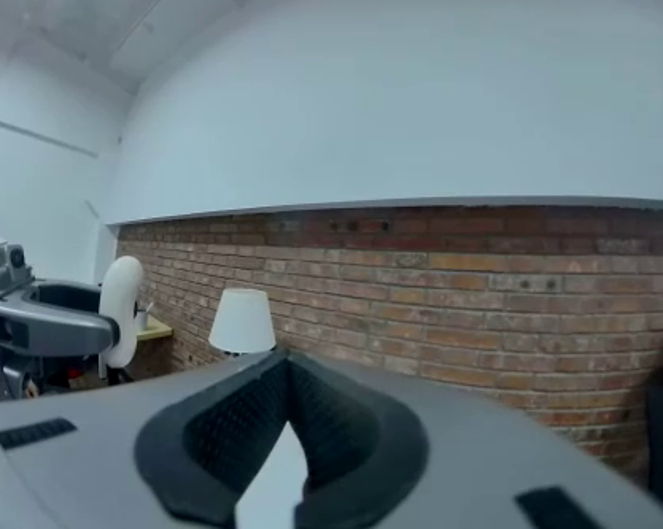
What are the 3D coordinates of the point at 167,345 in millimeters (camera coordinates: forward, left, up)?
(1302, 1028, -547)

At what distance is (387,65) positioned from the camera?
0.709m

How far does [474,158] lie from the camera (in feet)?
1.966

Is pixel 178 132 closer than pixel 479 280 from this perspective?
No

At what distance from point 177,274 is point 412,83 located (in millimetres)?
1546

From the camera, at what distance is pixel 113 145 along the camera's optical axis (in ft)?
5.574

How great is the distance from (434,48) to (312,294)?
1024mm

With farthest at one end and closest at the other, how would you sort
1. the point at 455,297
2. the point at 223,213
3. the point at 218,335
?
the point at 223,213 > the point at 455,297 > the point at 218,335

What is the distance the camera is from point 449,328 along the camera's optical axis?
2.371 feet

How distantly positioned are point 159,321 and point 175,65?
86.05 inches

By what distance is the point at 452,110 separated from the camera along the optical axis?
0.624 metres

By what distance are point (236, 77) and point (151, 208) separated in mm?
973

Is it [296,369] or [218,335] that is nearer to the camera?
[296,369]

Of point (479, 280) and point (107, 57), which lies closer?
point (479, 280)

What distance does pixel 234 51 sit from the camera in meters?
1.075

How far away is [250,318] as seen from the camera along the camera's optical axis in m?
0.684

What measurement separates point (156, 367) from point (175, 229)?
3.239 ft

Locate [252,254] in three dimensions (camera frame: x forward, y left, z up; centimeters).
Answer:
(106.1, 36.4, 4.1)

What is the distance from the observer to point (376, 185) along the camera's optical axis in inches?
27.76

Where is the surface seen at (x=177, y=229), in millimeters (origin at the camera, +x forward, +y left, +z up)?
(1344, 990, 215)

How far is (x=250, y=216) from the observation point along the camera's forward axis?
108.0 centimetres

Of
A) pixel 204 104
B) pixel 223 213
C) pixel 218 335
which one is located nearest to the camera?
pixel 218 335

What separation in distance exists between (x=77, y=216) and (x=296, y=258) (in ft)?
7.586
